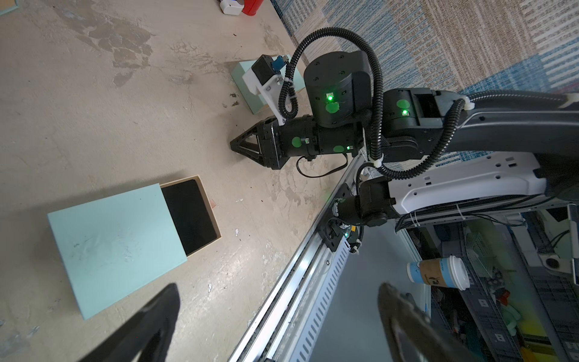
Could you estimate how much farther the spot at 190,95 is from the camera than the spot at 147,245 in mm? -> About 122 millimeters
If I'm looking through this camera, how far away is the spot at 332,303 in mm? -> About 408 millimeters
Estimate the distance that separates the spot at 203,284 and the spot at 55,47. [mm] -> About 316 millimeters
